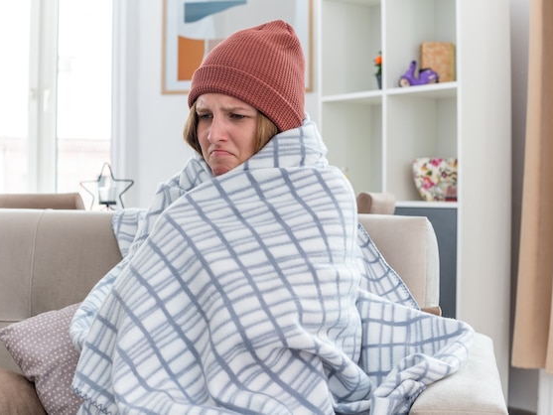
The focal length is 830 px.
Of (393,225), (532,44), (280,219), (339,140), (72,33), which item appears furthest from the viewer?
(72,33)

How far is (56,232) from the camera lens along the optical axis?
2.19m

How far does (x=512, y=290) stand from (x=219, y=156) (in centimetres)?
221

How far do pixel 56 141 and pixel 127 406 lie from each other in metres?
3.67

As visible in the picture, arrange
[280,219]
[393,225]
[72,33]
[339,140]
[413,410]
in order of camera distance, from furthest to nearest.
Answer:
[72,33], [339,140], [393,225], [280,219], [413,410]

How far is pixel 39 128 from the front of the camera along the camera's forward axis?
4.91 m

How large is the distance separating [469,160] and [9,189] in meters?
2.88

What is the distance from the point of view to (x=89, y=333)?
168cm

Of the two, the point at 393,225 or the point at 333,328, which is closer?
the point at 333,328

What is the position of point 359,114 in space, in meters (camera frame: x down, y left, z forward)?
(-0.46, -0.41, 4.07)

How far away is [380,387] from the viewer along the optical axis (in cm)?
153

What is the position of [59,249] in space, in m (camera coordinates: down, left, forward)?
(0.11, 0.57, 2.17)

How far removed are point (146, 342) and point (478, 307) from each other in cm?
210

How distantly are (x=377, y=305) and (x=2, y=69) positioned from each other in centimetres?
378

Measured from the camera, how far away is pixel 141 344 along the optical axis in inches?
62.0

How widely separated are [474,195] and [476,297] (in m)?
0.42

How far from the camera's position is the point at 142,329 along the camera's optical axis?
1584mm

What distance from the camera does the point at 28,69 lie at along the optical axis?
4.88 meters

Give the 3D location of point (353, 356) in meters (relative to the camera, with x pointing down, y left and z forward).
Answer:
(0.31, -0.16, 1.73)

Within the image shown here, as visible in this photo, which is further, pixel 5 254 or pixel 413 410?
pixel 5 254

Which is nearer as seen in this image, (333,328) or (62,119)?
(333,328)

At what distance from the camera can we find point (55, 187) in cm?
495

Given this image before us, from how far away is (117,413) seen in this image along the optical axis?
1.57 meters
